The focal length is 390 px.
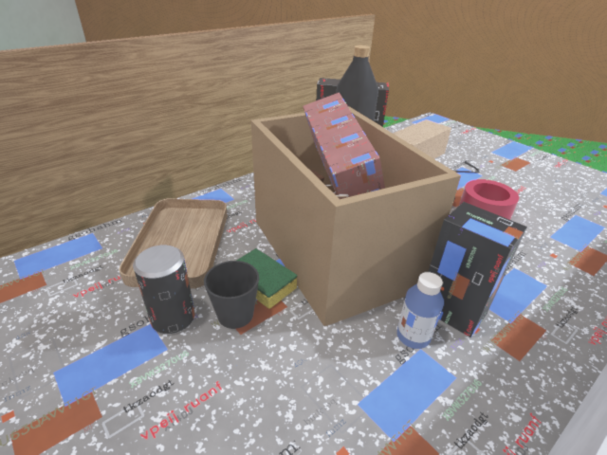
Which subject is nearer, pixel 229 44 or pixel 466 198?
pixel 466 198

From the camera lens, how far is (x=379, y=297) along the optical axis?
0.615m

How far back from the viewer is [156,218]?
802 mm

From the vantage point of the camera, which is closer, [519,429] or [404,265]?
[519,429]

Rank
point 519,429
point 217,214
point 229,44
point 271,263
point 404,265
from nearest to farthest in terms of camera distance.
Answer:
point 519,429 → point 404,265 → point 271,263 → point 217,214 → point 229,44

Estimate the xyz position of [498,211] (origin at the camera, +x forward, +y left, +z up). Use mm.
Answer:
(809, -408, 33)

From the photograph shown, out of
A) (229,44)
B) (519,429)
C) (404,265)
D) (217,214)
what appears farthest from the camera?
(229,44)

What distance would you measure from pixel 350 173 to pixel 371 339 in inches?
9.76

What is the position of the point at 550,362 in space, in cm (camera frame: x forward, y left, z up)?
(55.3, -35.3, -19.3)

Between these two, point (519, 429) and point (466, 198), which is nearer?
point (519, 429)

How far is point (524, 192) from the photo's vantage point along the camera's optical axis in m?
0.940

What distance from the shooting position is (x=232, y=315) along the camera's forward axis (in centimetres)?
55.7

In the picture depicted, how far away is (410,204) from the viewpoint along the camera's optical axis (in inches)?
20.48

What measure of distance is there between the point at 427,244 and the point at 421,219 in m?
0.059

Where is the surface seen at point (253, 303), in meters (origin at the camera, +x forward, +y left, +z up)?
(0.574, 0.074, -0.113)

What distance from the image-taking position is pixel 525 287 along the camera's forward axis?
0.675 meters

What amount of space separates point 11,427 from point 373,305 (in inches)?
19.58

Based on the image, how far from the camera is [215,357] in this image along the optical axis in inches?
21.34

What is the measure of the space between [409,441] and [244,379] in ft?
0.717

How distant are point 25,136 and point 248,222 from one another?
582 mm

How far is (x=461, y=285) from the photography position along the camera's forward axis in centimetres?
55.4

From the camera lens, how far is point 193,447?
1.461 ft

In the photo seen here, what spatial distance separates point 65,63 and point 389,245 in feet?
2.785
